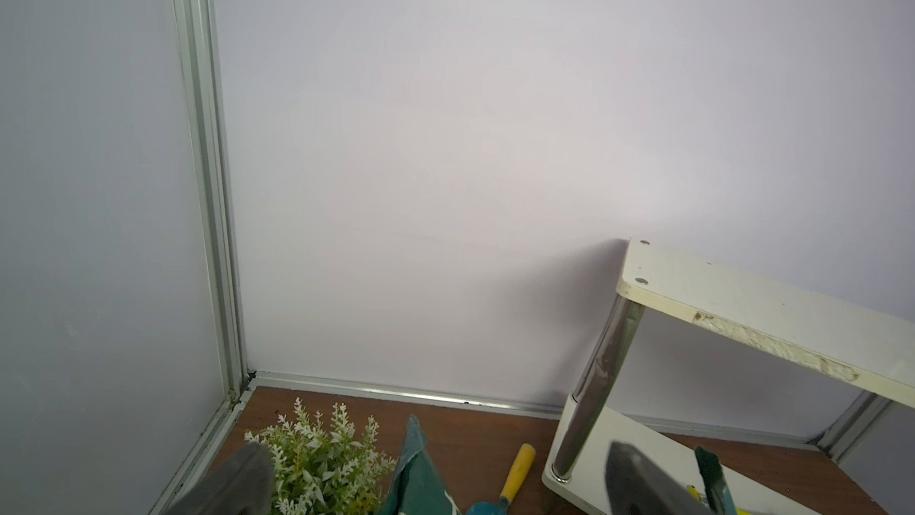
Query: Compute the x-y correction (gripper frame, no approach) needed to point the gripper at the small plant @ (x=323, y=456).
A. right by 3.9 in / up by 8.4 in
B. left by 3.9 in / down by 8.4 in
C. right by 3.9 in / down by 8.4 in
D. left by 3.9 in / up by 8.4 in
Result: B.
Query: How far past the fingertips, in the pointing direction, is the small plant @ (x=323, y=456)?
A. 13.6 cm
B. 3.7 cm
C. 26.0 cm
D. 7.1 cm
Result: A.
